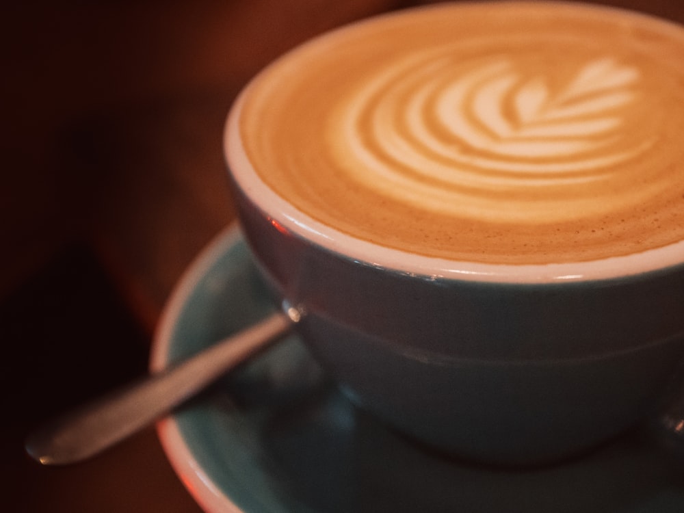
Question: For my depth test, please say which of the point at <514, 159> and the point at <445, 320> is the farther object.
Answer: the point at <514, 159>

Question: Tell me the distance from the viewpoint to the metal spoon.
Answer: approximately 18.1 cm

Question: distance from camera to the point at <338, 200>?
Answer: approximately 16.6 cm

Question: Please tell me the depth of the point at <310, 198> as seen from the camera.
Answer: approximately 16.5 cm

